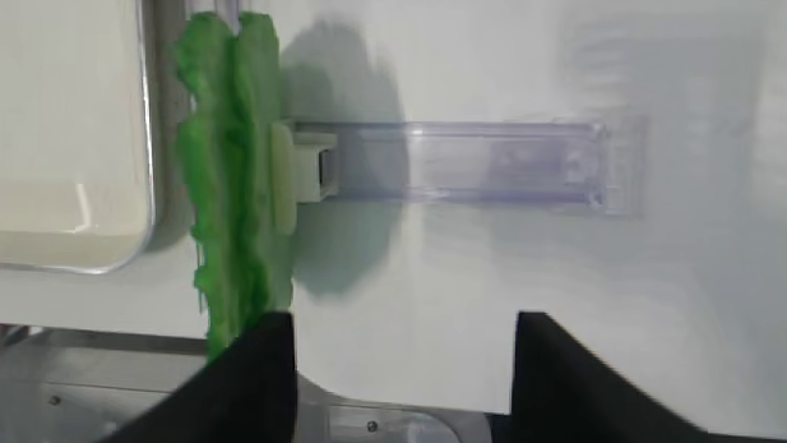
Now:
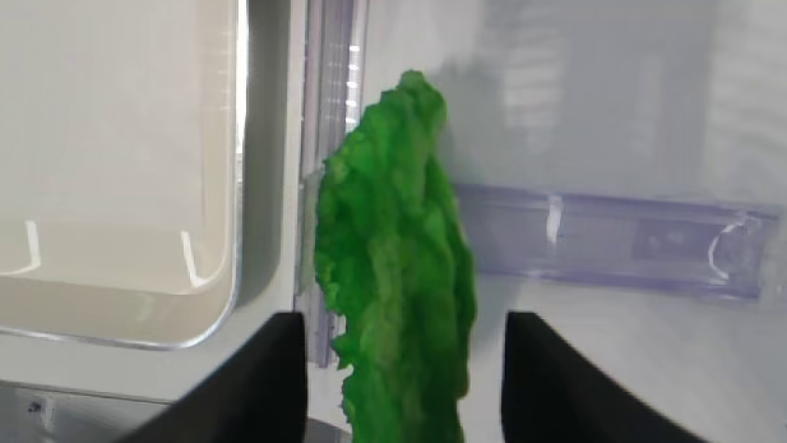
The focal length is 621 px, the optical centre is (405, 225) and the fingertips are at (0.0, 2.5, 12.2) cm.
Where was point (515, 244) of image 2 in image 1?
[391, 173]
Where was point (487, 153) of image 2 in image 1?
[359, 94]
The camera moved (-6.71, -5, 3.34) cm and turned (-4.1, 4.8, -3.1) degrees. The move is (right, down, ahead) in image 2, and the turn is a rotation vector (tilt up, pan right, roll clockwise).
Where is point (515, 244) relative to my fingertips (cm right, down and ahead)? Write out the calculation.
In image 1: (391, 173)
Lens distortion: small
Without the rotation = (391, 173) rotated by (4.1, -4.8, 3.1) degrees = (342, 125)
Shift in x = 342 - 515 = -173 px
Pixels from centre = 342 - 405 = -63 px
Depth = (focal length × move right - pixels from centre × move ahead) / shift = (621 × (-6.71) - (-63) × 3.34) / (-173) = (-4166.91 - (-210.42)) / (-173) = -3956.49 / (-173) = 22.9 cm
Right of the camera = (x - centre x) × depth / focal length = (515 - 405) × 22.9 / 621 = 4.1 cm
Down from the camera = (y - centre y) × depth / focal length = (244 - 225) × 22.9 / 621 = 0.7 cm
Offset = (right, down, depth) - fingertips = (4.1, 0.7, 22.9) - (0.0, 2.5, 12.2) = (4.1, -1.8, 10.7) cm
Is that point where the fingertips would close? no
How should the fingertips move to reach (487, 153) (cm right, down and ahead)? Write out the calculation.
In image 1: (359, 94)
Lens distortion: small
Without the rotation = (359, 94) rotated by (4.1, -4.8, 3.1) degrees = (314, 41)
Shift in x = 314 - 487 = -173 px
Pixels from centre = 314 - 405 = -91 px
Depth = (focal length × move right - pixels from centre × move ahead) / shift = (621 × (-6.71) - (-91) × 3.34) / (-173) = (-4166.91 - (-303.94)) / (-173) = -3862.97 / (-173) = 22.3 cm
Right of the camera = (x - centre x) × depth / focal length = (487 - 405) × 22.3 / 621 = 2.9 cm
Down from the camera = (y - centre y) × depth / focal length = (153 - 225) × 22.3 / 621 = -2.6 cm
Offset = (right, down, depth) - fingertips = (2.9, -2.6, 22.3) - (0.0, 2.5, 12.2) = (2.9, -5.1, 10.1) cm
Is that point where the fingertips would close? no
